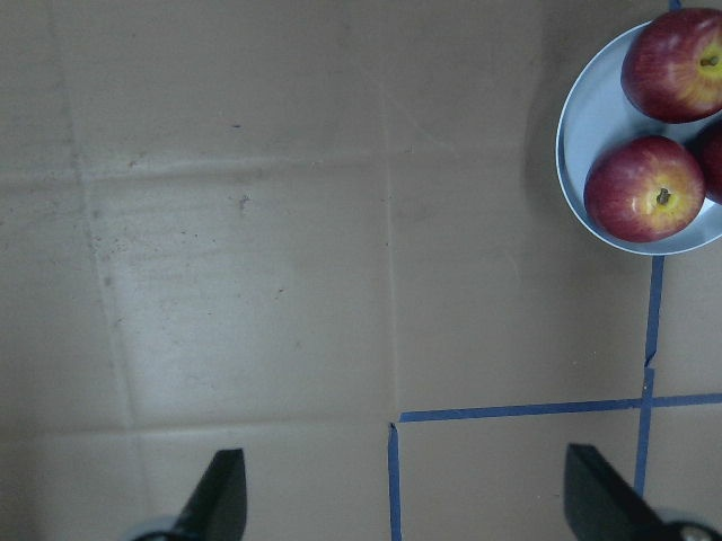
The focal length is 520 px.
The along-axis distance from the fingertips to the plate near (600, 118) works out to 27.7 cm.
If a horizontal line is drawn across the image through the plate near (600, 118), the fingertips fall below it.
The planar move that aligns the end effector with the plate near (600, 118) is 17.6 cm to the right and 15.3 cm up.
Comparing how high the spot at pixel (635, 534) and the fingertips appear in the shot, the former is lower.
